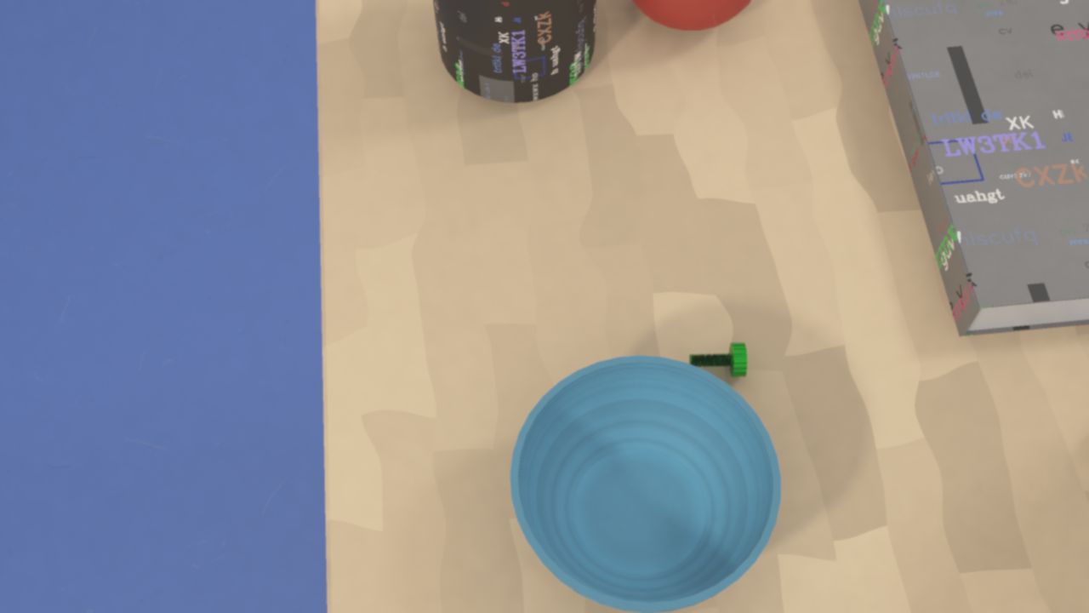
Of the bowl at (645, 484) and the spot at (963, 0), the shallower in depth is the bowl at (645, 484).
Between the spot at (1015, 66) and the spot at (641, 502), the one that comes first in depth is the spot at (641, 502).
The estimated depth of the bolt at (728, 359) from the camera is 51.0 cm.
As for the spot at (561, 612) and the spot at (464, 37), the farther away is the spot at (464, 37).
